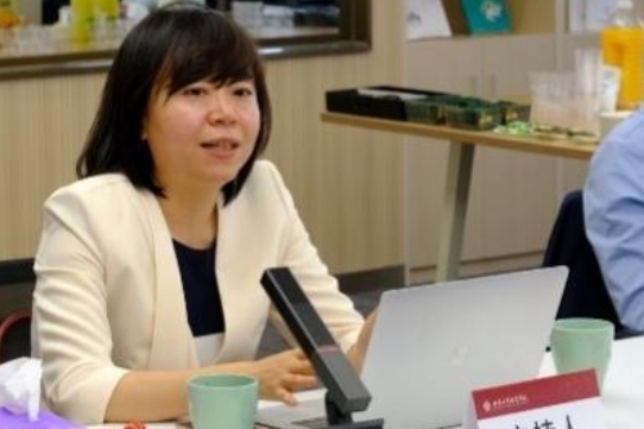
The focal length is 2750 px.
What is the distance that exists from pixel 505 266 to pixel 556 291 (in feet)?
20.8

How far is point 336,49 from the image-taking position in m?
9.15

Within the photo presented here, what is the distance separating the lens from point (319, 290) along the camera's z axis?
4.26m

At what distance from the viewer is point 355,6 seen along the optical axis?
9.23 m

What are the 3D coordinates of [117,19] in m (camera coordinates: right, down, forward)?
(-0.65, -0.62, 8.75)

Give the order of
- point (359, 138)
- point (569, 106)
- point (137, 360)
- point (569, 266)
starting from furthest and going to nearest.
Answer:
point (359, 138) > point (569, 106) > point (569, 266) > point (137, 360)

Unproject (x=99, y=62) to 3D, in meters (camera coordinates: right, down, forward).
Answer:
(-0.69, -0.47, 8.55)

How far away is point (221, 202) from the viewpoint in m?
4.18

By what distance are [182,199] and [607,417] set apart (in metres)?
0.76

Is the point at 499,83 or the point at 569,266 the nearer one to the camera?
the point at 569,266

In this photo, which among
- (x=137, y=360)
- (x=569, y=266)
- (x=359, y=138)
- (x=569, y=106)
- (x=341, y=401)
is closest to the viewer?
(x=341, y=401)

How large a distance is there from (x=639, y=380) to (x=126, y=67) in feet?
2.89

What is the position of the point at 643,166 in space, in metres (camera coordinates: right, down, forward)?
(0.59, -0.09, 5.09)

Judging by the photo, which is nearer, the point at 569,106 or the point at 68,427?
the point at 68,427

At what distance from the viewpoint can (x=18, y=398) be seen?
11.1 ft

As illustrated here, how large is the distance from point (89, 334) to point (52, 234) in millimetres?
179

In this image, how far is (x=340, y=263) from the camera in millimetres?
9367

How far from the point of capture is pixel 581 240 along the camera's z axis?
509 centimetres

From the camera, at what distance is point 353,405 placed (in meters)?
3.35

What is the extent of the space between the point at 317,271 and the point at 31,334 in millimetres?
454

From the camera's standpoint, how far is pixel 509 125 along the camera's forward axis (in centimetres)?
739

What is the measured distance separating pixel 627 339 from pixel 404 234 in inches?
203

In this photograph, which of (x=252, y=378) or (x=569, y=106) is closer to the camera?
(x=252, y=378)
